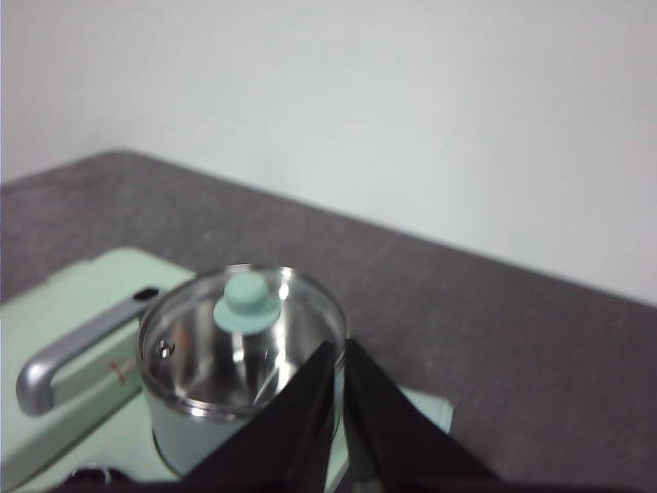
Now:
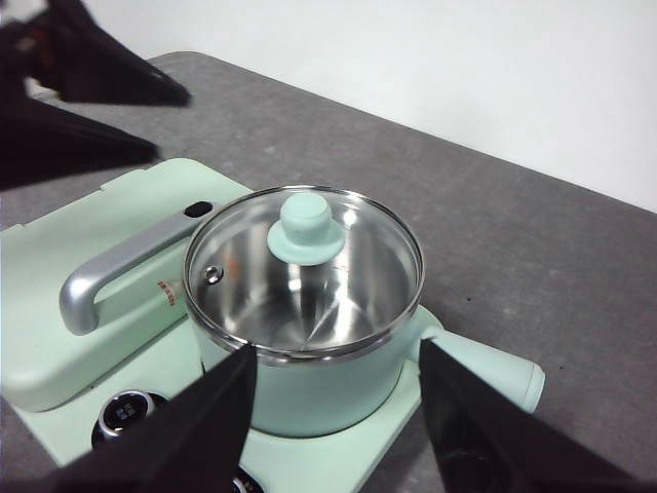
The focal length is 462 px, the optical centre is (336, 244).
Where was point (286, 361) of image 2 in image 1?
[234, 417]
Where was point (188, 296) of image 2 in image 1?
[143, 370]
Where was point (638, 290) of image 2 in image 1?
[535, 337]
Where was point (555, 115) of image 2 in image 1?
[453, 195]
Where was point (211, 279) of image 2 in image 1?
[164, 353]
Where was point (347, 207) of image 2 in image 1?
[282, 283]
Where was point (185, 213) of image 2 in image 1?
[133, 297]
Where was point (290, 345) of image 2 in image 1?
[236, 406]
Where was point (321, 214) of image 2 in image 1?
[260, 289]
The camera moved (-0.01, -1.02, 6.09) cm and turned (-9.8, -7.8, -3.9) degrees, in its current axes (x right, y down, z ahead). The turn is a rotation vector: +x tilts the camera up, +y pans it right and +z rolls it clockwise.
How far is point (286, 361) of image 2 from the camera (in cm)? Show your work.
In image 1: (234, 417)
Lens distortion: small
Corrected for the turn = (234, 417) rotated by (9.8, 7.8, 3.9) degrees = (294, 324)
Shift in y = 324 − 361 = -37 px
Pixels from centre = 324 − 244 = 80 px
Depth = (focal length × move down − pixels from centre × move ahead) / shift = (462 × (-1.02) − 80 × 6.09) / (-37) = (-471.24 − 487.2) / (-37) = -958.44 / (-37) = 25.9 cm
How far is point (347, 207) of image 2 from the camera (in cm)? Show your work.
In image 1: (282, 283)
Lens distortion: small
Corrected for the turn = (282, 283) rotated by (9.8, 7.8, 3.9) degrees = (345, 202)
Shift in y = 202 − 207 = -5 px, too small to triangulate
Depth ≈ 34.4 cm
